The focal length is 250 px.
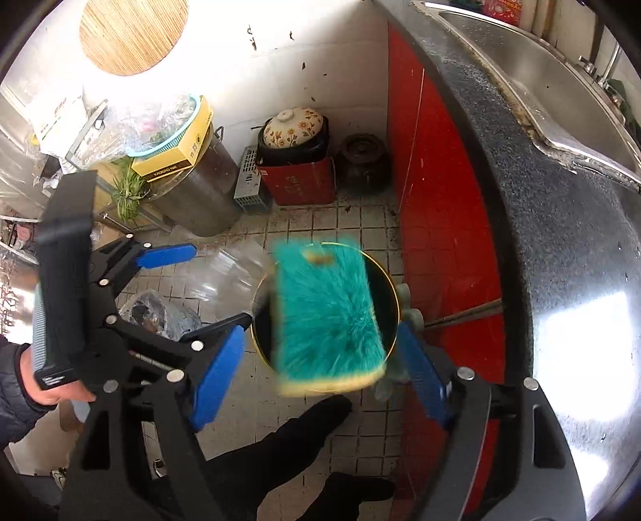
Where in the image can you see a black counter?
(561, 240)

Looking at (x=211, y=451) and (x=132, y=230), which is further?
(x=132, y=230)

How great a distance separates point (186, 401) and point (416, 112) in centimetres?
55.3

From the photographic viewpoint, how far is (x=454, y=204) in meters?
0.295

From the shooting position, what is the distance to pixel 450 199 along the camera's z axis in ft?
1.005

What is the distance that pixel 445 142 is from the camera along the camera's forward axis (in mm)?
289

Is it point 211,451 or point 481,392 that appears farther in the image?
point 211,451

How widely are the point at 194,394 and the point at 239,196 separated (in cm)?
95.6

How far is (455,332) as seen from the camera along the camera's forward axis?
0.968 ft

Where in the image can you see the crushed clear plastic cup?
(236,273)

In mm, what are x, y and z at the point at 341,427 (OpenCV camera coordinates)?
(69, 581, 736)

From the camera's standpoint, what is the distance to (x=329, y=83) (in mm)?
702

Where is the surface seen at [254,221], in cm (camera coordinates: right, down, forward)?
(-29.7, -18.8, 104.9)

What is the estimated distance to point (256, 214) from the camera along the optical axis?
1.054 metres

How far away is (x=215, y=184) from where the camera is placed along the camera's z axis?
0.851 meters

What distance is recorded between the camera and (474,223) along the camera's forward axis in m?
0.236

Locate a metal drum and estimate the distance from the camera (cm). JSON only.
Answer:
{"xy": [196, 192], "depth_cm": 80.0}

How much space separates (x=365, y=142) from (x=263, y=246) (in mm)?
589

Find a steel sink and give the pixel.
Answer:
(552, 80)

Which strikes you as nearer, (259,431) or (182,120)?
(182,120)

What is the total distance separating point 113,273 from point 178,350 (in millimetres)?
89
